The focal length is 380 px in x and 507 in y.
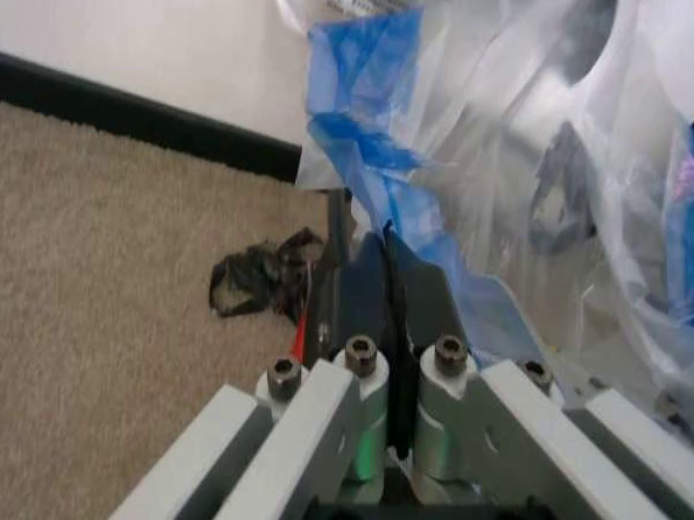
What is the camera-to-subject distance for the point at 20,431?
30.8 centimetres

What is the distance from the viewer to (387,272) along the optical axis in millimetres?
118

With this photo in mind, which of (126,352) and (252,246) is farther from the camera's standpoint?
(252,246)

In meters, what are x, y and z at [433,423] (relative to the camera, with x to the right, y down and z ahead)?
(0.020, 0.028, 0.087)

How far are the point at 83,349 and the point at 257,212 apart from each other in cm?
22.7

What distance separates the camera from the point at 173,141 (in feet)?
1.58

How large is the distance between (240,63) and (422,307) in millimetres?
408

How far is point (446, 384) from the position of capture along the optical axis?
84 mm

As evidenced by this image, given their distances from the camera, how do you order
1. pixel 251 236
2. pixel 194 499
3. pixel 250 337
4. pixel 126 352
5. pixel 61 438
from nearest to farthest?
1. pixel 194 499
2. pixel 61 438
3. pixel 126 352
4. pixel 250 337
5. pixel 251 236

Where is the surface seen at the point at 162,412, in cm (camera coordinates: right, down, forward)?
(-17.3, 10.7, 35.6)

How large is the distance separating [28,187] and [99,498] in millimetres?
262

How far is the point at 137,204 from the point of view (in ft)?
1.45

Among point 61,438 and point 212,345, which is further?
point 212,345

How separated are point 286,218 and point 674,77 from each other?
56.7cm

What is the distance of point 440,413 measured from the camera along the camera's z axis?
8.6 centimetres

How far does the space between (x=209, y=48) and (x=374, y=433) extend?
1.395 feet

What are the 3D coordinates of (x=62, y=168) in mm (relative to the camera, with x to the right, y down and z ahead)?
(-320, -77, 423)

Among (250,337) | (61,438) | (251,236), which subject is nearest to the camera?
(61,438)

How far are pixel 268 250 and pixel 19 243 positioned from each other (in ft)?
0.82

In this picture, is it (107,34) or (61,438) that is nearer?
(61,438)

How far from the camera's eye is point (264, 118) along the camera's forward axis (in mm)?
487

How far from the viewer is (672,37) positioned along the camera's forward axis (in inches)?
19.15

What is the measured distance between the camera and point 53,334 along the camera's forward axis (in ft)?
1.14
